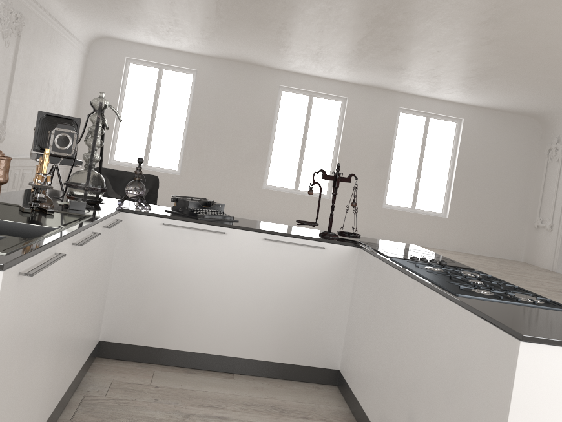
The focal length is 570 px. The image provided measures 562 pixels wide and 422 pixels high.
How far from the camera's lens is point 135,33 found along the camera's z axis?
12485 mm

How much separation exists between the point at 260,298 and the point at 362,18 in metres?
6.34

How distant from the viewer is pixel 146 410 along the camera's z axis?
2.85 m

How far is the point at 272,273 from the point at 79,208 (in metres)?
1.20

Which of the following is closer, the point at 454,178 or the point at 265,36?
the point at 265,36

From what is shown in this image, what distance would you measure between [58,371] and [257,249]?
1380 mm

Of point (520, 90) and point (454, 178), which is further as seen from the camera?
point (454, 178)

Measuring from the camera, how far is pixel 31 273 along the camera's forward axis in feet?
5.45

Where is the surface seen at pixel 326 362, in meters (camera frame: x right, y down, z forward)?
(0.28, 0.93, 3.59)

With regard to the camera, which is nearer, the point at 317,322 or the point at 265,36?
the point at 317,322

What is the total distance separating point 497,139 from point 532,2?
8483 millimetres

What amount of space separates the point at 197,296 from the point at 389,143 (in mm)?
11766

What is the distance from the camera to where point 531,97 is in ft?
40.9

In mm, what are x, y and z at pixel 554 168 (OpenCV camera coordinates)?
(6896, -1060, 14303)

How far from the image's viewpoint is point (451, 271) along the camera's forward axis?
9.59 ft

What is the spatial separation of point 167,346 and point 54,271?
154cm

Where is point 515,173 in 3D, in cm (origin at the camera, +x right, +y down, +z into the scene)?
(620, -99, 1500)

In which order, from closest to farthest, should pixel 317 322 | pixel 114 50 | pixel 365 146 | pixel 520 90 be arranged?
pixel 317 322, pixel 520 90, pixel 114 50, pixel 365 146

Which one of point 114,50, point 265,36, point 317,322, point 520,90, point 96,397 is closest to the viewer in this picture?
point 96,397

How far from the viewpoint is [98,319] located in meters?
3.25

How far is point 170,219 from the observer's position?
134 inches

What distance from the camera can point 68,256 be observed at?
7.32 feet

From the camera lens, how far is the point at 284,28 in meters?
9.99
